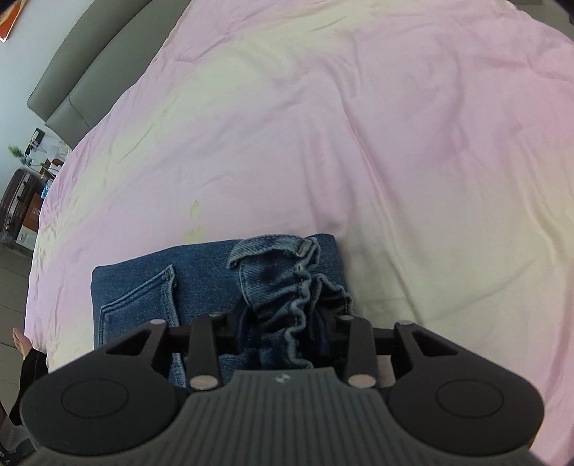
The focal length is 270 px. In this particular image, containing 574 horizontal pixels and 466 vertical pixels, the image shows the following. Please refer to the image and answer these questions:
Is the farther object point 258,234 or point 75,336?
point 75,336

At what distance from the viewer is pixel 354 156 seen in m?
0.22

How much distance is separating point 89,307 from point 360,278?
46.1 centimetres

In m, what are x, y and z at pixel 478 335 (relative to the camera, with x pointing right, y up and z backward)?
(0.125, -0.061, -0.134)

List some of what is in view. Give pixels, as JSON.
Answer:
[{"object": "grey headboard", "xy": [83, 72]}, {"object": "gathered waistband", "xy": [297, 297]}]

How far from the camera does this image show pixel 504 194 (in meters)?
0.15

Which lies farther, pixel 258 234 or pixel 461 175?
pixel 258 234

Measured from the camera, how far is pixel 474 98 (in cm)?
17.6

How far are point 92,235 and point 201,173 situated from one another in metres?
0.34

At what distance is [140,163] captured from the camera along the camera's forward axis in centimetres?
44.0

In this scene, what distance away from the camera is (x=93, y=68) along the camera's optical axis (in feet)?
2.46

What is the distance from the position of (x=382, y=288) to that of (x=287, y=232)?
0.10m

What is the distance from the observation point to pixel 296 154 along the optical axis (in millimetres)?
258

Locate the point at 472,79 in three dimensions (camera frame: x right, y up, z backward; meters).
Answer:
(0.182, 0.159, -0.178)

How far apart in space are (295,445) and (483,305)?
0.16 meters

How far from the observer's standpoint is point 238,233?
26.3 centimetres

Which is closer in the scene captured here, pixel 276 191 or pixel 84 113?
pixel 276 191

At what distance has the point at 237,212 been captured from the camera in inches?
10.76
